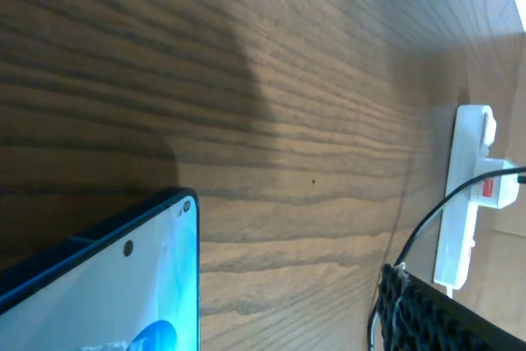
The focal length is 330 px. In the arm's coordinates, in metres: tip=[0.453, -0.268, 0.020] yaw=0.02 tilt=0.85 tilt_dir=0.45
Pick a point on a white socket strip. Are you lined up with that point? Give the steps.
White socket strip: pixel (462, 191)
Spot straight below the gripper: (191, 260)
Gap right in the image ≈ 0.341 m
Gap up in the image ≈ -0.020 m (measured in the arm's xy plane; from this camera angle, the point appears above the landing spot)
Image right, in the arm's axes = (cos(yaw), sin(yaw)) = (cos(0.02), sin(0.02)) = (1.000, 0.020)
Image up, in the arm's axes = (-sin(yaw), cos(yaw)) = (-0.020, 1.000)
Move = gap right × image right + gap up × image up = 0.341 × (1.000, 0.020) + (-0.020) × (-0.020, 1.000) = (0.341, -0.013) m
Target = tip + move = (0.453, -0.268) + (0.341, -0.013) = (0.794, -0.281) m
Length of the move = √(0.341² + (-0.013)²) = 0.341 m
Lined up (within 0.02 m)? 0.341 ≥ 0.02, so no
